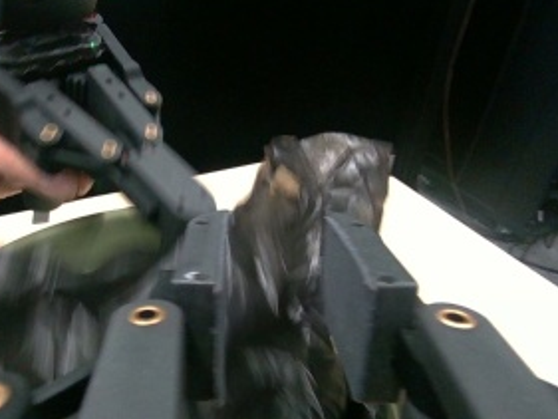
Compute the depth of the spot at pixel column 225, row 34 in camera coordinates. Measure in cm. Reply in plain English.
Measured from the camera, the spot at pixel column 225, row 34 is 117.9 cm away.
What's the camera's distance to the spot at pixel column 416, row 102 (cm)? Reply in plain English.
From the viewpoint of this photo, the spot at pixel column 416, row 102 is 160.3 cm away.
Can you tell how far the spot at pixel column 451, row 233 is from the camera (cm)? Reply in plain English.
From the lens, the spot at pixel column 451, row 233 is about 59.9 cm away.
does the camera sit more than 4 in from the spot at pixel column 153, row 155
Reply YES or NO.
YES
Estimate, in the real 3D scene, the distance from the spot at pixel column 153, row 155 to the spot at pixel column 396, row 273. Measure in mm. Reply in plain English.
The distance of the spot at pixel column 153, row 155 from the spot at pixel column 396, row 273 is about 122 mm.
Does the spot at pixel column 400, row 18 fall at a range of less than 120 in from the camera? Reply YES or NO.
YES
